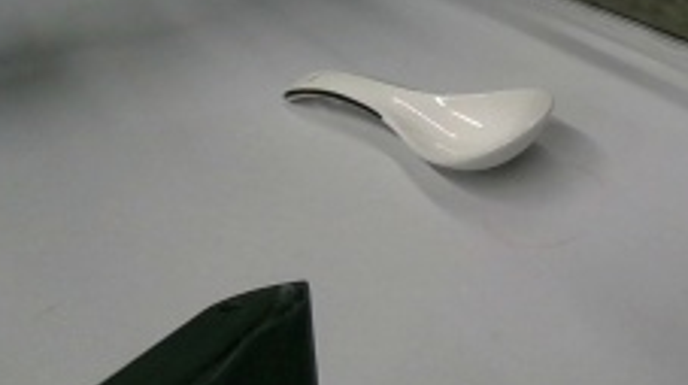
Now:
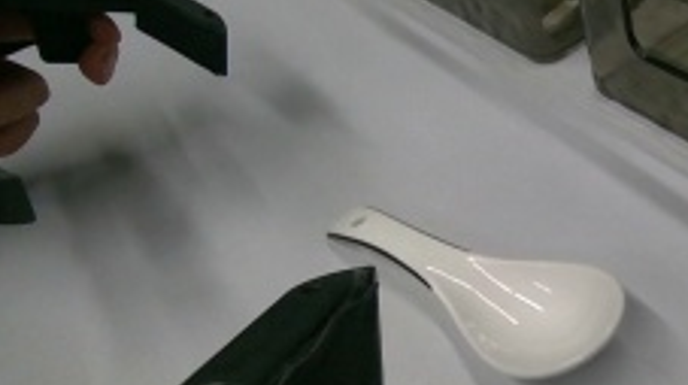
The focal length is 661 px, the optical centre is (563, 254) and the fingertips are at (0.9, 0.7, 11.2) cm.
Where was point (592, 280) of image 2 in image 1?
[530, 98]
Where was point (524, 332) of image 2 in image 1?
[462, 139]
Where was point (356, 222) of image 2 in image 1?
[312, 78]
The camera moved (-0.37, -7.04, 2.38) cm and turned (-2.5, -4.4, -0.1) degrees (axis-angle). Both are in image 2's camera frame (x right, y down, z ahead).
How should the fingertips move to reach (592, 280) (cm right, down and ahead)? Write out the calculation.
In image 1: (530, 98)
Lens distortion: small
Without the rotation = (530, 98) rotated by (2.5, 4.4, 0.1) degrees = (581, 67)
Parallax in y = 67 - 280 = -213 px
Pixels from centre = 67 - 254 = -187 px
Depth = (focal length * move down - pixels from centre * move ahead) / parallax = (661 * (-7.04) - (-187) * 2.38) / (-213) = (-4653.44 - (-445.06)) / (-213) = -4208.38 / (-213) = 19.8 cm
Right of the camera = (x - centre x) * depth / focal length = (592 - 563) * 19.8 / 661 = 0.9 cm
Down from the camera = (y - centre y) * depth / focal length = (280 - 254) * 19.8 / 661 = 0.8 cm
From the fingertips = (right, down, depth) - fingertips = (0.9, 0.8, 19.8) - (0.9, 0.7, 11.2) = (0.0, 0.1, 8.6) cm
Between the fingers? no
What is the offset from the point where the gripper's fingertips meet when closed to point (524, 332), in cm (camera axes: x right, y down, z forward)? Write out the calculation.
In image 1: (462, 139)
Lens distortion: small
Without the rotation = (462, 139) rotated by (2.5, 4.4, 0.1) degrees = (513, 110)
Parallax in y = 110 - 332 = -222 px
Pixels from centre = 110 - 254 = -144 px
Depth = (focal length * move down - pixels from centre * move ahead) / parallax = (661 * (-7.04) - (-144) * 2.38) / (-222) = (-4653.44 - (-342.72)) / (-222) = -4310.72 / (-222) = 19.4 cm
Right of the camera = (x - centre x) * depth / focal length = (524 - 563) * 19.4 / 661 = -1.1 cm
Down from the camera = (y - centre y) * depth / focal length = (332 - 254) * 19.4 / 661 = 2.3 cm
From the fingertips = (right, down, depth) - fingertips = (-1.1, 2.3, 19.4) - (0.9, 0.7, 11.2) = (-2.0, 1.6, 8.2) cm
Between the fingers? no
